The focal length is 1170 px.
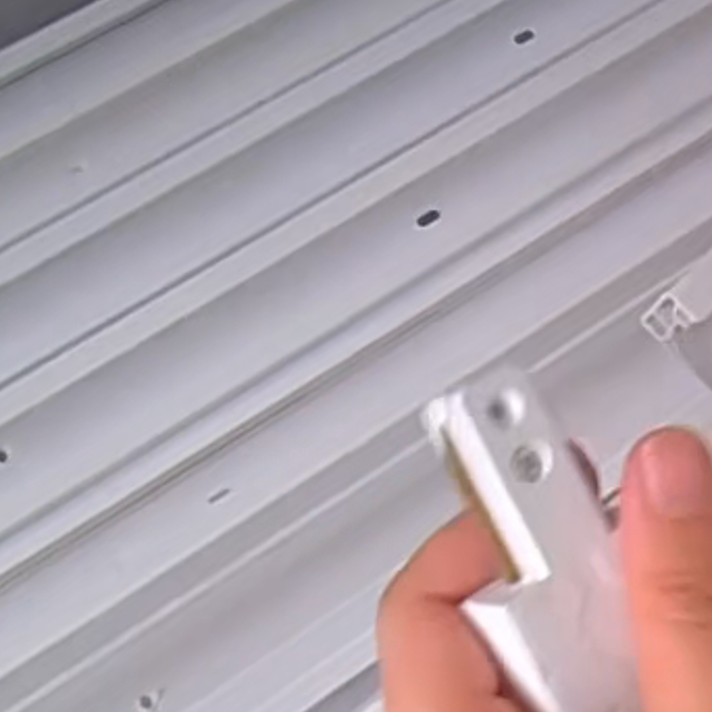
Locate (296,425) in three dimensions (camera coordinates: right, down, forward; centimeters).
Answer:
(-1.7, 2.0, 34.6)

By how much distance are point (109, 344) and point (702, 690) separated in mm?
188

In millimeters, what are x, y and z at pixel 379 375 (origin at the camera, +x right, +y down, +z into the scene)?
(7, 5, 351)

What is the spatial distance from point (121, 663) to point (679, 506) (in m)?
0.194

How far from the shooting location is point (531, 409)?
0.675 feet

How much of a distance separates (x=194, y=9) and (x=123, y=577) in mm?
172

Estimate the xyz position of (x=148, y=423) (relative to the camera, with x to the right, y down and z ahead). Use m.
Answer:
(-0.058, 0.018, 0.332)

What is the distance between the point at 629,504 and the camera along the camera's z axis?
7.86 inches

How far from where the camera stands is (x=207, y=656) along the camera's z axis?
336 mm

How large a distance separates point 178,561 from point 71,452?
45 mm

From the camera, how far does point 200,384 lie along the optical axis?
0.336 m

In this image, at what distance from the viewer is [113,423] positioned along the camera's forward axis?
331 mm

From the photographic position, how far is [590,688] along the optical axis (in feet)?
0.660

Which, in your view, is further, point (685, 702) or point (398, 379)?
point (398, 379)

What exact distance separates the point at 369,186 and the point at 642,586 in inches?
6.70

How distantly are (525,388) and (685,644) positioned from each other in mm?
48

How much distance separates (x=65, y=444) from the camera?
328 mm

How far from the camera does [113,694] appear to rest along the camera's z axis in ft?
1.105

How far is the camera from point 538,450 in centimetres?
20.6
